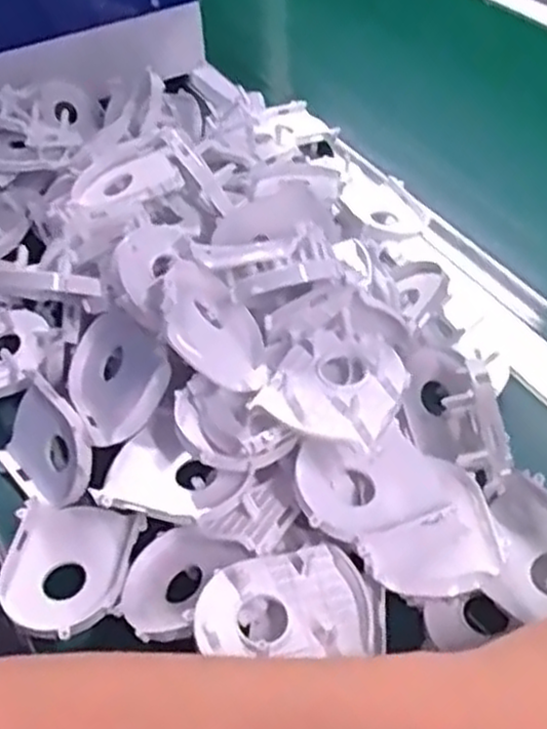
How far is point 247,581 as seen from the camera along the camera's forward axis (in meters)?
0.388

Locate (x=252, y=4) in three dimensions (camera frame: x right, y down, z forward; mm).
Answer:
(-33, -575, 1230)

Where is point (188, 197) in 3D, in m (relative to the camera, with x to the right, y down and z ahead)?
(-0.059, -0.117, 0.544)

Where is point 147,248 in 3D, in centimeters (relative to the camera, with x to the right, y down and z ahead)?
(-7.1, -6.5, 44.1)

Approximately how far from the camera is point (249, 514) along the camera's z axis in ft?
1.377

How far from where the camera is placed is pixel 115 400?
1.525 feet

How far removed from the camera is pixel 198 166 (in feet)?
1.703

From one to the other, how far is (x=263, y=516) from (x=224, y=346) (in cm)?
9.3

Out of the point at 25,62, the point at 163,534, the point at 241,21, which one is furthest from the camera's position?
the point at 241,21

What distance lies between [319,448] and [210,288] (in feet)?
0.372

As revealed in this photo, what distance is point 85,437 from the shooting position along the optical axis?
46.3 centimetres

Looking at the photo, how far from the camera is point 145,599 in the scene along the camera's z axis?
0.429 m

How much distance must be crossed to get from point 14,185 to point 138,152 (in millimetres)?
147

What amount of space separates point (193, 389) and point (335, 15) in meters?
0.982

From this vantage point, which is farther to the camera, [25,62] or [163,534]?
[25,62]

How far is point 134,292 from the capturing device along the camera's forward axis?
438 mm

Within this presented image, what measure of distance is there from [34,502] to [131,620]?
0.094m

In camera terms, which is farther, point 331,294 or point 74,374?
point 74,374

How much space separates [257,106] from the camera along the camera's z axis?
759mm

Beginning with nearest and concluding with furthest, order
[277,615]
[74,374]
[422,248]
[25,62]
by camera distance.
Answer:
[277,615]
[74,374]
[422,248]
[25,62]

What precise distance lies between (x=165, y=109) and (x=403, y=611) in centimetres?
43.0

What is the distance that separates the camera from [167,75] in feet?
2.510

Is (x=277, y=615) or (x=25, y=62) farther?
(x=25, y=62)
